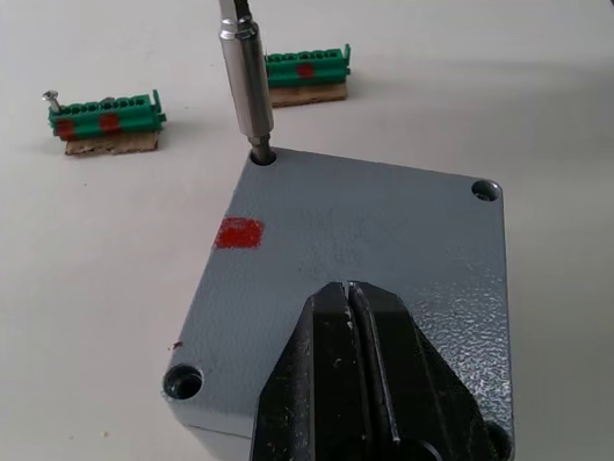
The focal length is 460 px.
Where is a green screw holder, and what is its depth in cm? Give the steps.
Location: (309, 66)
Endpoints: (307, 52), (311, 84)
Apparent span = sqrt((311 - 307)^2 + (84 - 52)^2) = 32 px
Physical span: about 1.6 cm
Distance from the camera = focal length * physical span / apparent span = 460 * 1.6 / 32 = 23.0 cm
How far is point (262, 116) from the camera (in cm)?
12.2
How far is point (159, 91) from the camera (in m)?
0.239
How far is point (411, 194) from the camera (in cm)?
12.7
